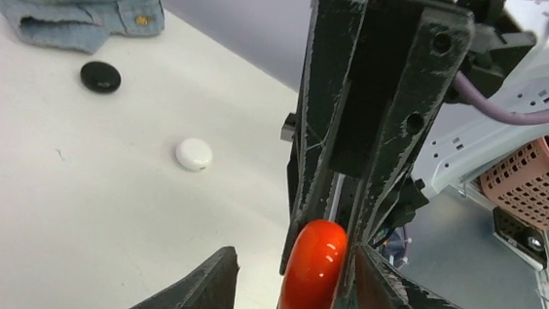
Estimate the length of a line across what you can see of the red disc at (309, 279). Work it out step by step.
Actual span ~ 1.9 cm
Edge pixels: (285, 273), (336, 286)
Span in the image = sqrt((336 - 285)**2 + (286 - 273)**2) = 53 px
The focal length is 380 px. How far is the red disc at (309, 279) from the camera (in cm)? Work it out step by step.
Depth = focal length * actual span / span in the image = 380 * 1.9 / 53 = 13.6 cm
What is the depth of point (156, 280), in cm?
41.5
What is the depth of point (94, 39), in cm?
52.8
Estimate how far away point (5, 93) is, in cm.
43.9
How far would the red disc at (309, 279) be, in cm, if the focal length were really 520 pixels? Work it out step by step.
Depth = focal length * actual span / span in the image = 520 * 1.9 / 53 = 18.6 cm
